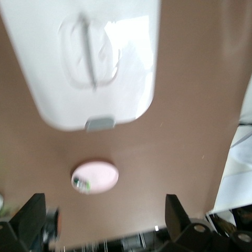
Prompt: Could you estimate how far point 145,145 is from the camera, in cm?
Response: 75

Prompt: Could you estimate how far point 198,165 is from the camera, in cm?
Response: 90

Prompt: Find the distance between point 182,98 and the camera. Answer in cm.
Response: 64

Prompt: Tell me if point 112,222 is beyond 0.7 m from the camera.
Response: yes

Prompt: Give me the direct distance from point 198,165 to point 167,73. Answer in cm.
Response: 50

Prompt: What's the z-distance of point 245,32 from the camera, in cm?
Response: 54

